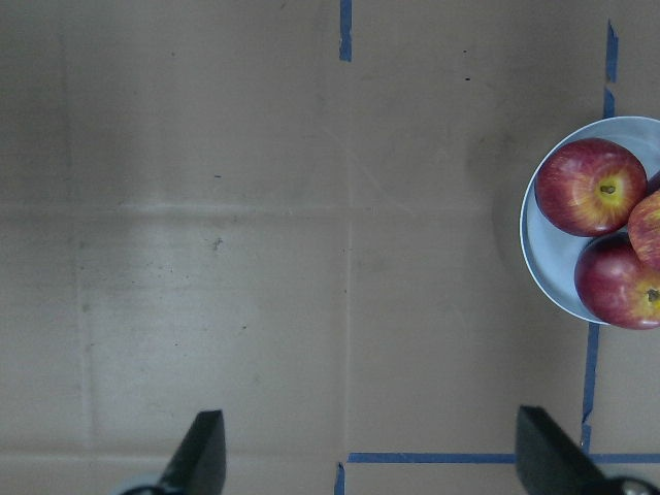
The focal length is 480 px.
<question>From where this photo was taken, how far away is the plate (millimeters)? If it isn't there, say 'N/A'.</question>
<answer>429 mm.</answer>
